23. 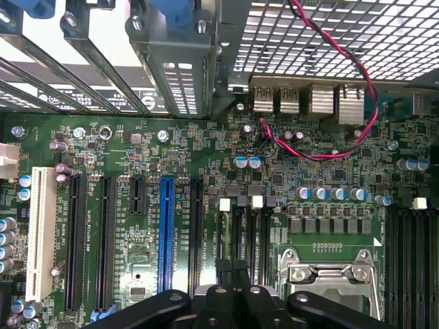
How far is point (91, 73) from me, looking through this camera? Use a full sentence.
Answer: Point (91, 73) lies at roughly 11.7 cm from the camera.
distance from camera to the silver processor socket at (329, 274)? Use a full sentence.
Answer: From the viewpoint of this photo, the silver processor socket at (329, 274) is 19.1 cm away.
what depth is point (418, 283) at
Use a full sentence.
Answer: The range from the camera to point (418, 283) is 19.7 cm.
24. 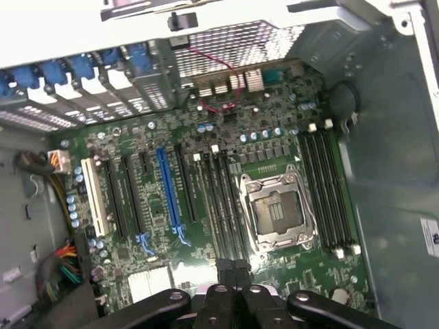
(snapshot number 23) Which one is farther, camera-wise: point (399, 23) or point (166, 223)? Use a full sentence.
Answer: Looking at point (399, 23) and point (166, 223), the one further back is point (166, 223).
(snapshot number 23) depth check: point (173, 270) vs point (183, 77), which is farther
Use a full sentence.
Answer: Between point (173, 270) and point (183, 77), the greater distance from the camera belongs to point (173, 270).
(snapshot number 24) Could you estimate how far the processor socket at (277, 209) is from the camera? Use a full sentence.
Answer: Relative to the camera, the processor socket at (277, 209) sits at a depth of 31.8 cm.
